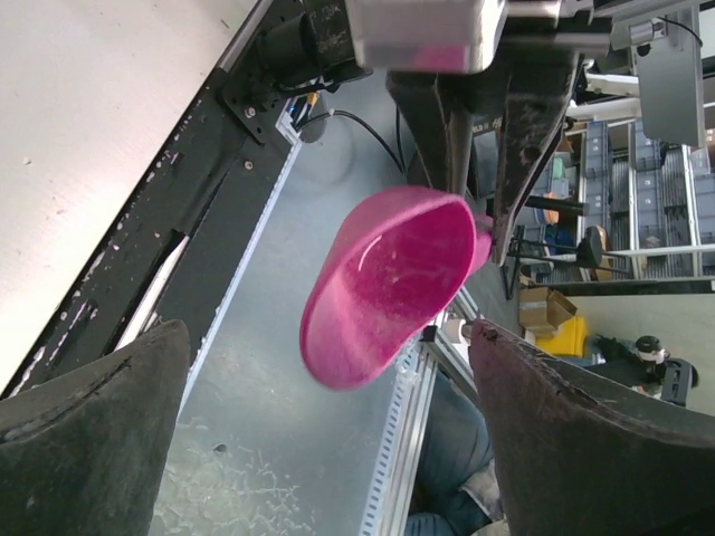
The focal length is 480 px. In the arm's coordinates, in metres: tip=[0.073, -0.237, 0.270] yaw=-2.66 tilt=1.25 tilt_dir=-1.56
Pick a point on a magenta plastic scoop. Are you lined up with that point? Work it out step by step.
Magenta plastic scoop: at (411, 246)
Where the gripper would land if lowered straight down: (328, 326)
Offset right in the picture: about 0.051 m
Offset up in the picture: about 0.032 m
Picture right, in the arm's axes = (cos(yaw), sin(yaw)) = (cos(-2.66), sin(-2.66)) = (-0.886, -0.463)
Picture up, in the arm's axes = (-sin(yaw), cos(yaw)) = (0.463, -0.886)
Move = offset right * picture right + offset up * picture up = 0.051 * (-0.886, -0.463) + 0.032 * (0.463, -0.886) = (-0.030, -0.052) m
Goal = tip + move = (0.073, -0.237) + (-0.030, -0.052) = (0.043, -0.289) m
Distance to move = sqrt((-0.030)^2 + (-0.052)^2) = 0.060 m
Lined up (within 0.02 m)? 0.060 >= 0.02, so no
